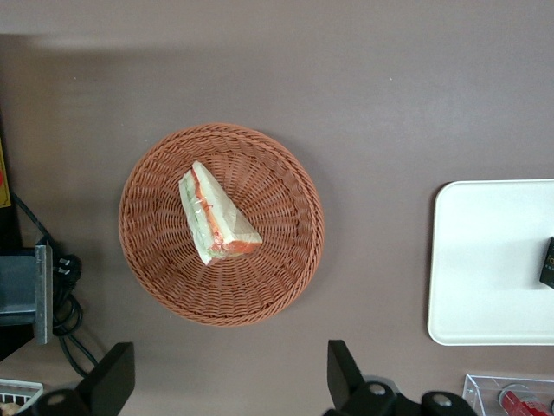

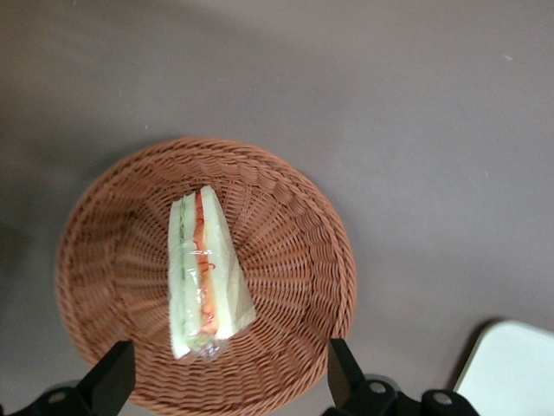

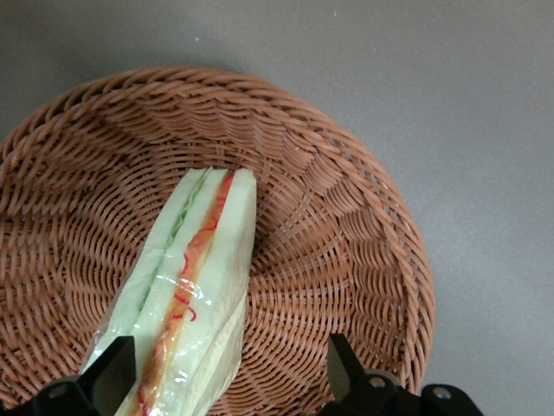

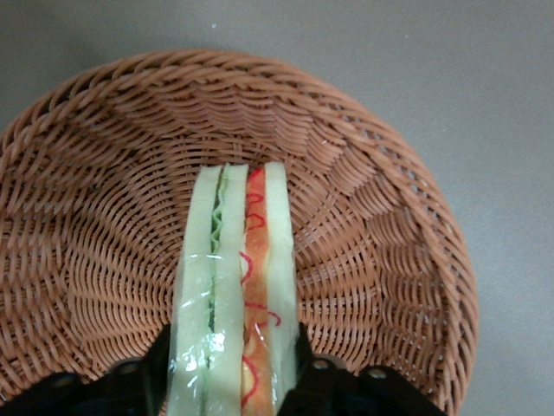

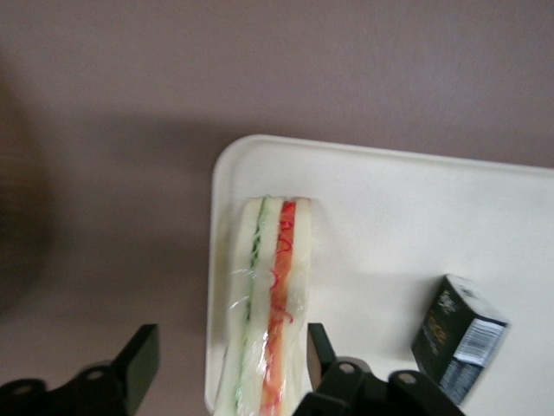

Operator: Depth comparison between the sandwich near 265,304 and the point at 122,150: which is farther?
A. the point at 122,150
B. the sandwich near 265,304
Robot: A
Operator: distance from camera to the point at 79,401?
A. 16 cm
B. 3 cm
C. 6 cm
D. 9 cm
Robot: D
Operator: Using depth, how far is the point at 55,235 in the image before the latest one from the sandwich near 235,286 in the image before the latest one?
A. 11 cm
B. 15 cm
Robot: B
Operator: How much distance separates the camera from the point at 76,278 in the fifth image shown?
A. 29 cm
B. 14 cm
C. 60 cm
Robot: A
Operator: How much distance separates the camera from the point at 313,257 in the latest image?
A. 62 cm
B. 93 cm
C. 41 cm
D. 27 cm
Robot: D
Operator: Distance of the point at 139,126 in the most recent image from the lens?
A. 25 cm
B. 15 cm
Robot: A
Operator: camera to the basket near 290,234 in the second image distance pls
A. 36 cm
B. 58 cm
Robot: A
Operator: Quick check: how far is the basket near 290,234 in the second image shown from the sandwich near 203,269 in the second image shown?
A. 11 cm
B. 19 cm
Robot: A
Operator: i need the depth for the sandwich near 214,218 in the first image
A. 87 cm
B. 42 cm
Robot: B
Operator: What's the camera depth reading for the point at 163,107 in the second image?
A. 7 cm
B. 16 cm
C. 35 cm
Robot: C
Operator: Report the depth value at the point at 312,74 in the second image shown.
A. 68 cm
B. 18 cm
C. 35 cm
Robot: C
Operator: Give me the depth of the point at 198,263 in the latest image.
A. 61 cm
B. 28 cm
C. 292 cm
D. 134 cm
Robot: B
